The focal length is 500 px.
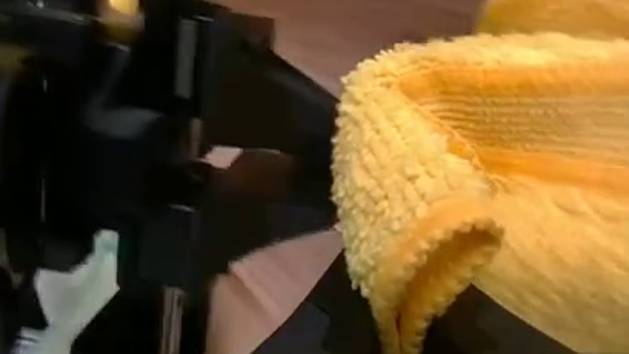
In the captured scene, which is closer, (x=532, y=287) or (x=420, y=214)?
(x=420, y=214)

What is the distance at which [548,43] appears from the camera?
114 millimetres

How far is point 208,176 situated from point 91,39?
4.3cm

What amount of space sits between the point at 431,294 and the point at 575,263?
0.157 ft

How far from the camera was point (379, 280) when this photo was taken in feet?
0.259

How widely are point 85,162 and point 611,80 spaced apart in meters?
0.121

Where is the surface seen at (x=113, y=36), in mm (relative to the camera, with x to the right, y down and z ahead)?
(-47, -33, 117)

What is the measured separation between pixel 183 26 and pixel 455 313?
0.088 metres

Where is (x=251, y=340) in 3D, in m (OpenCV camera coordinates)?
(-0.036, 0.094, 0.287)

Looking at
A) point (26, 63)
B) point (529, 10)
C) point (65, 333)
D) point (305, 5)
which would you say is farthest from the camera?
point (65, 333)

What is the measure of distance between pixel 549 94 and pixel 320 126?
2.26 inches

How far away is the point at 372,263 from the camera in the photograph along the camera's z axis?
81 mm

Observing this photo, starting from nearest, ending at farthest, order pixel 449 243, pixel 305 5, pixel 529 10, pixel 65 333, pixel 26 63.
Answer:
pixel 449 243 < pixel 26 63 < pixel 529 10 < pixel 305 5 < pixel 65 333

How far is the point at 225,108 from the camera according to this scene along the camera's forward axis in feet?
0.409

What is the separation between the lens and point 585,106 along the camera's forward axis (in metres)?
0.108

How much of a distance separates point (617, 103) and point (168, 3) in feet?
0.344

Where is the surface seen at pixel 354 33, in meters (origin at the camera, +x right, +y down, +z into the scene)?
(0.016, -0.055, 0.191)

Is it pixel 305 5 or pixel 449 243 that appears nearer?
pixel 449 243

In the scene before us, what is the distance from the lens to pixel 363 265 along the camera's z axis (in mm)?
83

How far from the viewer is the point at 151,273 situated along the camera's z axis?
0.130 metres

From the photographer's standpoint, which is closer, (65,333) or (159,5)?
(159,5)

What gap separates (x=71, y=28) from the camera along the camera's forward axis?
112 millimetres

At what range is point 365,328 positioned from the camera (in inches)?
2.59
